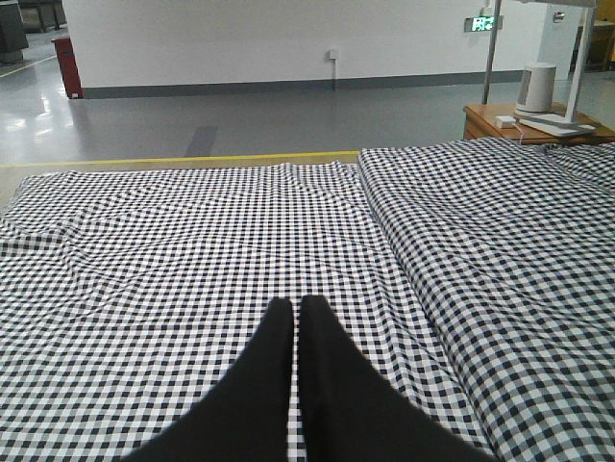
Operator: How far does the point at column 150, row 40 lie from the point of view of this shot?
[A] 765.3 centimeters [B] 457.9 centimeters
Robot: B
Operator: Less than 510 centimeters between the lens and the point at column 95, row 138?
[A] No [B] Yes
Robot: B
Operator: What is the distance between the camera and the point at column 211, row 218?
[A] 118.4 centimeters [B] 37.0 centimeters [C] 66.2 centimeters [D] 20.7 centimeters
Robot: A
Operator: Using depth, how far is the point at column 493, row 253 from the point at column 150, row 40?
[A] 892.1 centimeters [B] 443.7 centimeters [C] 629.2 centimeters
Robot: B
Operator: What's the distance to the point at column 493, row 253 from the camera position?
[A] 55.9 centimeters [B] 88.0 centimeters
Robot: B
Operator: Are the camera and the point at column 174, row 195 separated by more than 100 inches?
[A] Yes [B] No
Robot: B
